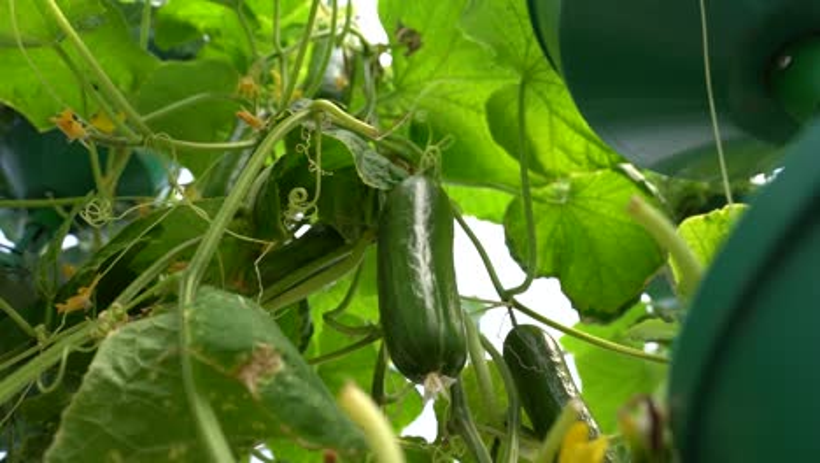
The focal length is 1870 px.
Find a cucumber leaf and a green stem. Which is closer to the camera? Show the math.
Cucumber leaf: pixel (587, 241), depth ≈ 156.7 cm
Green stem: pixel (526, 195), depth ≈ 133.2 cm
Comparison: 133.2 < 156.7
Closer: green stem
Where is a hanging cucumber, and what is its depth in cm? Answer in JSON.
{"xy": [419, 284], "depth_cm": 117.9}
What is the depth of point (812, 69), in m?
1.032
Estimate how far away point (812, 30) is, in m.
1.036
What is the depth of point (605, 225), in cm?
156.5
